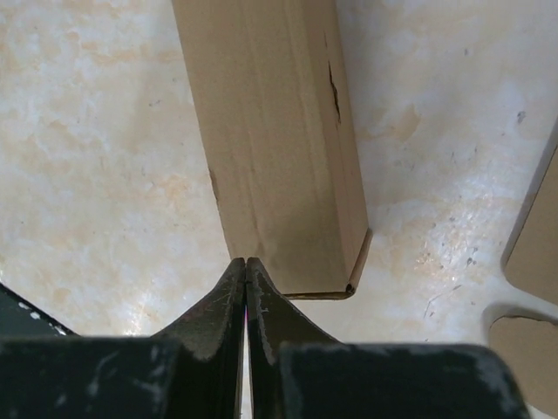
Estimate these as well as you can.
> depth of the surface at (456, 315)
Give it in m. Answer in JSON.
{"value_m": 0.236}
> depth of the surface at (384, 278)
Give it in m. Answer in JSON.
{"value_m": 0.244}
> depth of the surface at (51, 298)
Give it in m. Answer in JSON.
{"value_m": 0.340}
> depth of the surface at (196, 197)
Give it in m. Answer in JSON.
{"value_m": 0.272}
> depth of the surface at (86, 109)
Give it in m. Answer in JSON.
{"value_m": 0.283}
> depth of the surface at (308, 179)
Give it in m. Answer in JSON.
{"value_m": 0.148}
